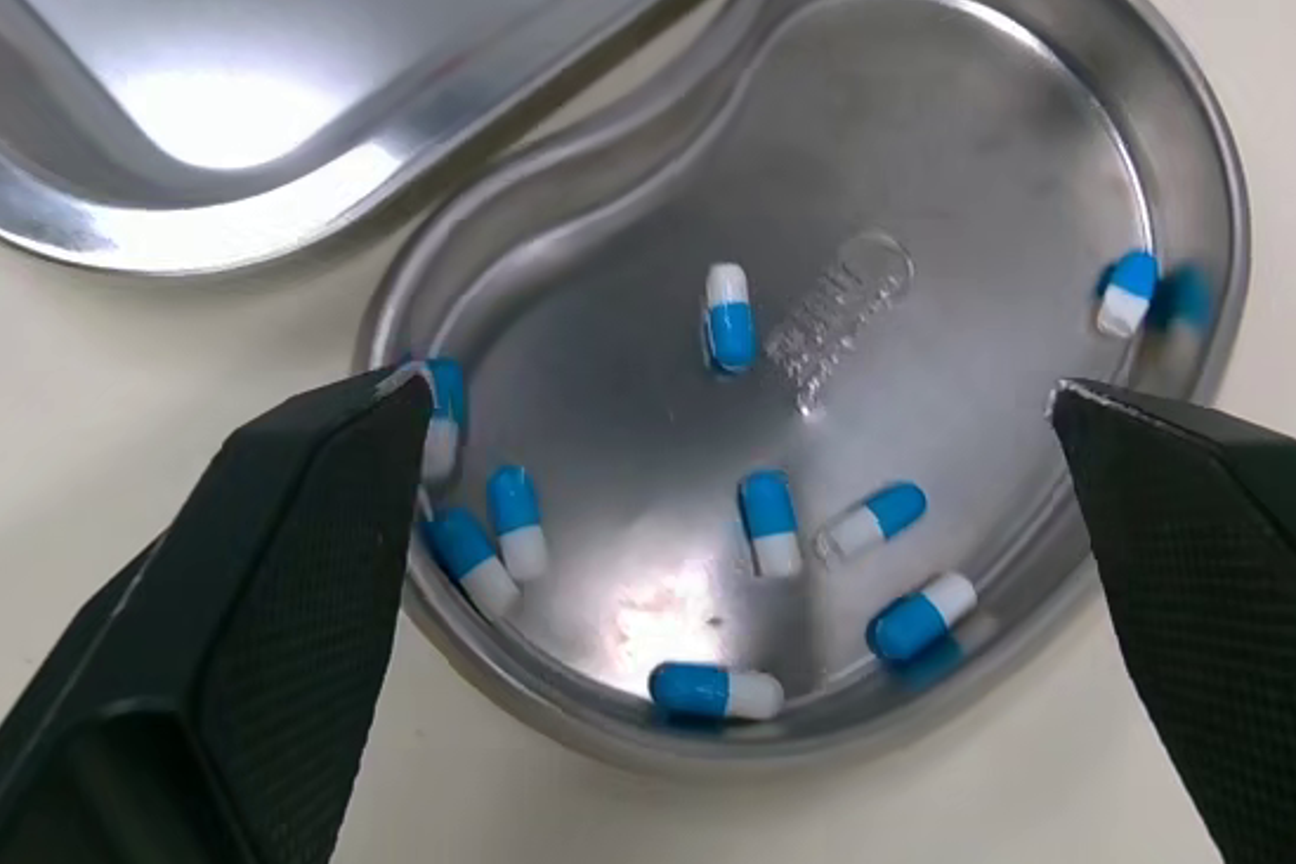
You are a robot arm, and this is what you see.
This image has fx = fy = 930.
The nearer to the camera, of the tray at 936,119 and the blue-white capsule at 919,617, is the blue-white capsule.
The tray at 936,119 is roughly 111 millimetres across.
